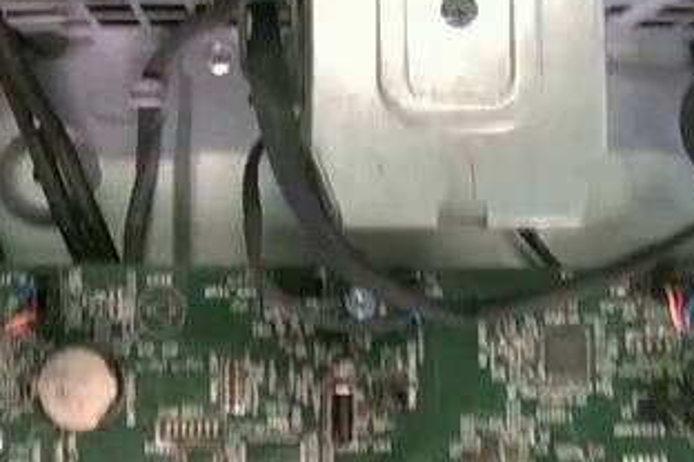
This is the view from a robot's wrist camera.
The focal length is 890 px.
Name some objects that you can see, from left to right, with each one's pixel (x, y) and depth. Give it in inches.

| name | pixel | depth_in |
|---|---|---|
| silver screw | [219, 58] | 9.4 |
| black cable | [323, 316] | 8.8 |
| silver screw | [359, 303] | 8.8 |
| black cable | [532, 243] | 9.0 |

